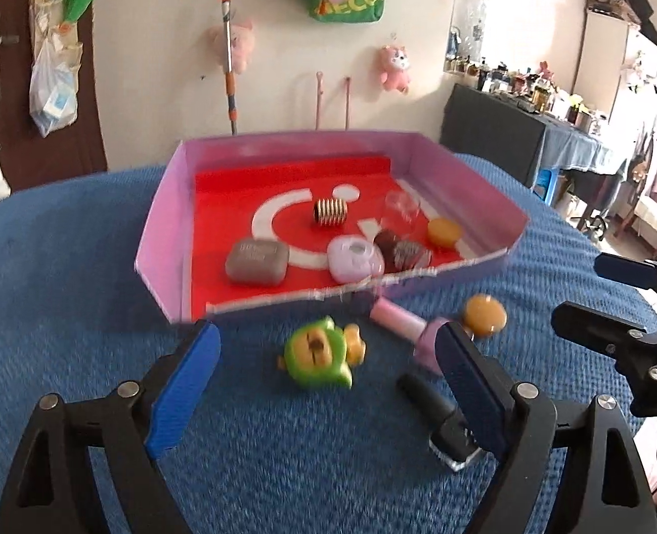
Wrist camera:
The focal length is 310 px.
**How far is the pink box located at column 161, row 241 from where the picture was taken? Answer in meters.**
Its depth is about 0.208 m.

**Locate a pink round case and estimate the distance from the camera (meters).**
column 354, row 259, 0.245 m

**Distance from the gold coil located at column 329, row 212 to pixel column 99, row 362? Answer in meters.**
Approximately 0.243 m.

